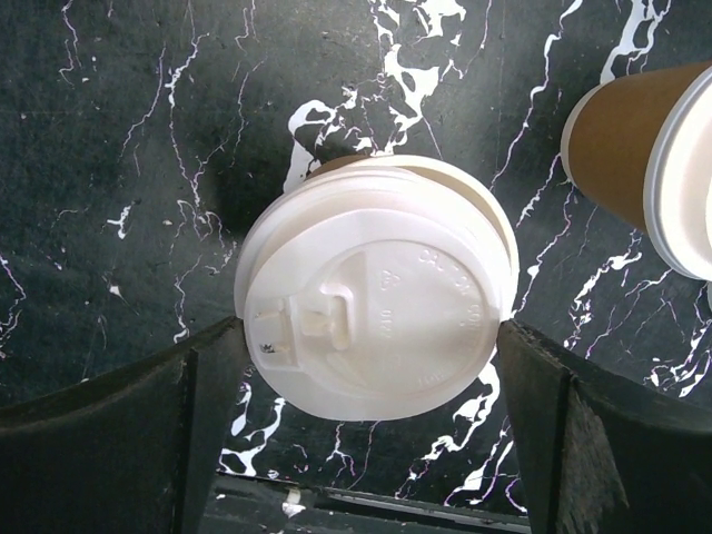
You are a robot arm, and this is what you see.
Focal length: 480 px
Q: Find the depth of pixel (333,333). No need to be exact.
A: 14 cm.
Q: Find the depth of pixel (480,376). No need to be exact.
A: 29 cm.
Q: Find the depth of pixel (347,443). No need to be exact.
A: 30 cm.
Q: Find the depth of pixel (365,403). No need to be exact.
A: 15 cm.
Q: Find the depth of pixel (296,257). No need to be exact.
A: 13 cm.
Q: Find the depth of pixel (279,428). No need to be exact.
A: 28 cm.
